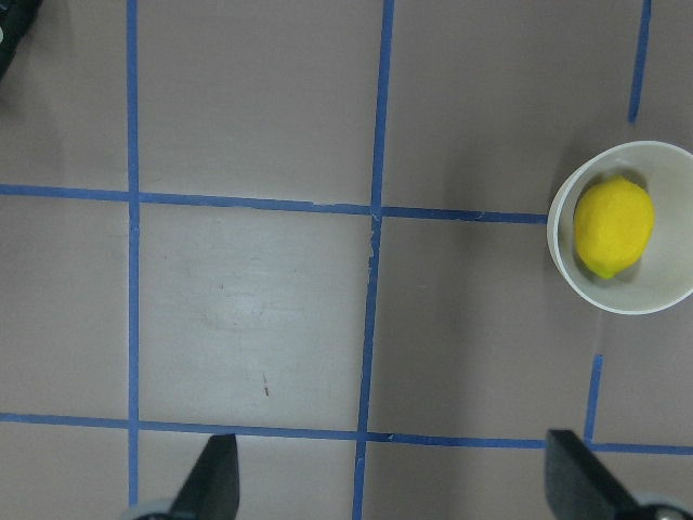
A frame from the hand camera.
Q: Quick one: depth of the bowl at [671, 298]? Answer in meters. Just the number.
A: 0.470
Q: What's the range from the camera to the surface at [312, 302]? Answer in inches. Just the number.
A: 20.4
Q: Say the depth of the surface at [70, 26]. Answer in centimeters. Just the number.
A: 46.7
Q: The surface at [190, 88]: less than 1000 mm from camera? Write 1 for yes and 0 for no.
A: 1
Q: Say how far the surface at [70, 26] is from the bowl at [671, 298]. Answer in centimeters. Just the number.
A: 61.3
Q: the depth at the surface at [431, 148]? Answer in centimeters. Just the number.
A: 48.8
